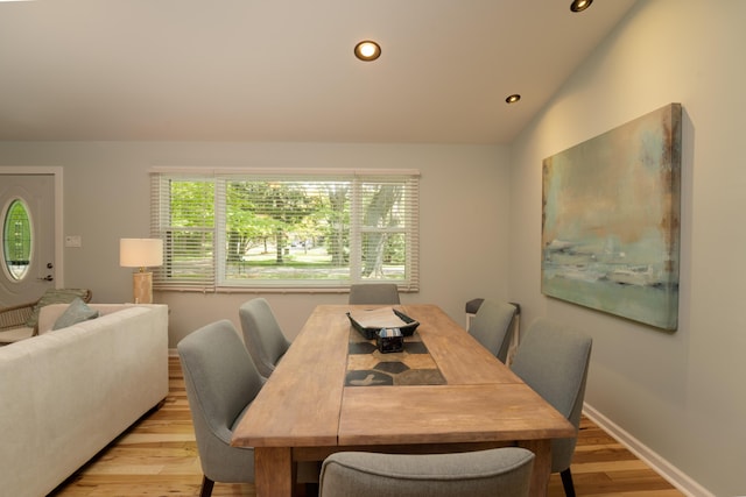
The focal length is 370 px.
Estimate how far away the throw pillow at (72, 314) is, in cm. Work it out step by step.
Endpoints: (51, 328), (98, 314)
Actual span ≈ 30.0 cm
Span in the image = √((98 - 51)² + (328 - 314)²) = 49 px
Depth = focal length · actual span / span in the image = 370 · 30.0 / 49 = 226.5 cm
